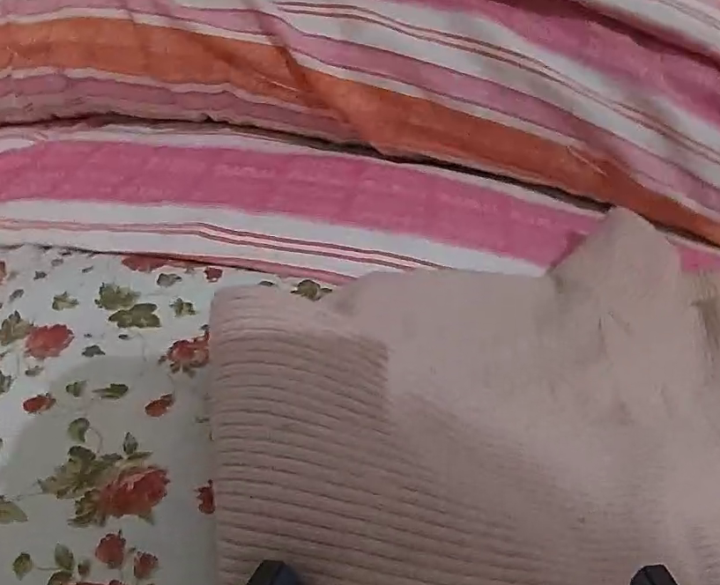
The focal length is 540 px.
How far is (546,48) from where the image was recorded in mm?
248

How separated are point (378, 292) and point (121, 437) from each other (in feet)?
0.331

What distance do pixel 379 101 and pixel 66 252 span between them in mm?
167

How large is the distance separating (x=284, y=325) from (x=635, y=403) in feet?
0.410

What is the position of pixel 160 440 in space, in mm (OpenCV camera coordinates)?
(-60, 40, 148)

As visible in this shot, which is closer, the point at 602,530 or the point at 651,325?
the point at 602,530

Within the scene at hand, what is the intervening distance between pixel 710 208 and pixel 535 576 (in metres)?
0.262

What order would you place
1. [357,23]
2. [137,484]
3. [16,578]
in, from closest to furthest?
[16,578]
[137,484]
[357,23]

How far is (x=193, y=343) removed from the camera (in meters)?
0.187

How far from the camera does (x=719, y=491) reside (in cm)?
13.5

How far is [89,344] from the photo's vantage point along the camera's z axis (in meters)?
0.179

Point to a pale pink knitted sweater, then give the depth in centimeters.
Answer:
(517, 487), 12.5 centimeters

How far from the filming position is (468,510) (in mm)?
113

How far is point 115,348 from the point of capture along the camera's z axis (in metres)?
0.180

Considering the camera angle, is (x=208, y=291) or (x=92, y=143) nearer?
(x=208, y=291)

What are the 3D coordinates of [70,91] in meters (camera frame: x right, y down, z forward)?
(-0.184, -0.136, 0.291)

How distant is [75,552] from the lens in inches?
4.41

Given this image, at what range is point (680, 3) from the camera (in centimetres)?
22.6
